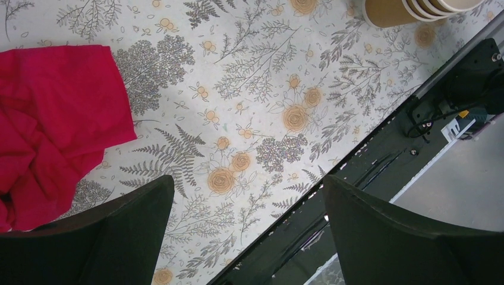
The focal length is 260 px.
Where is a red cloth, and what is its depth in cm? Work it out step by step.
Location: (65, 114)
Edges: (68, 46), (68, 209)
Size in the image = 209 − 46 = 163 px
Physical size ≈ 20.1 cm
Depth = focal length × physical size ÷ size in the image = 260 × 20.1 ÷ 163 = 32.1 cm
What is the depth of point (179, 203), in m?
0.38
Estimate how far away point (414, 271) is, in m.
0.07
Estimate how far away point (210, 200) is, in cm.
38.5
